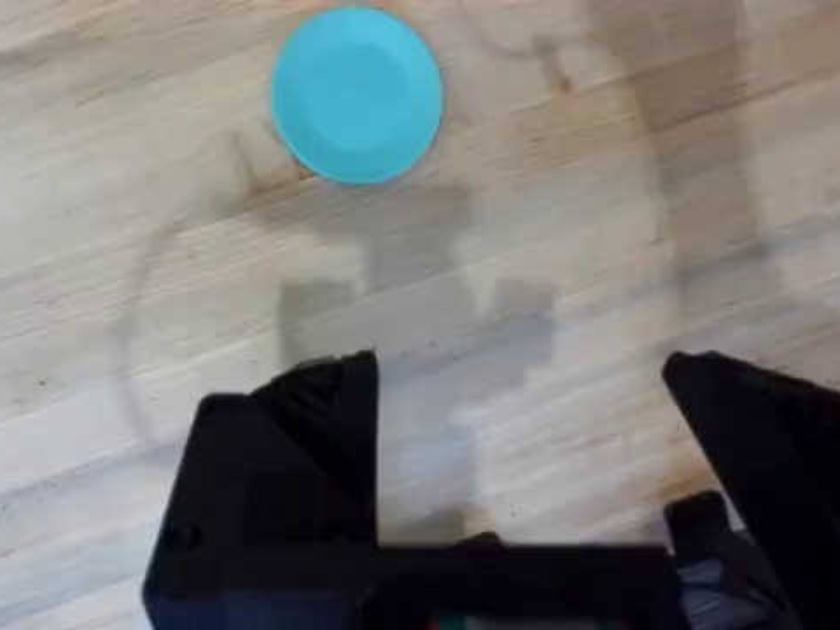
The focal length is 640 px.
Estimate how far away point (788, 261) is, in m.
0.480
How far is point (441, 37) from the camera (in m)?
0.438
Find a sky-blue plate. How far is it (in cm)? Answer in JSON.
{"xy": [357, 79], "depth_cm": 43.2}
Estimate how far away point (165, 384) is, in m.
0.447
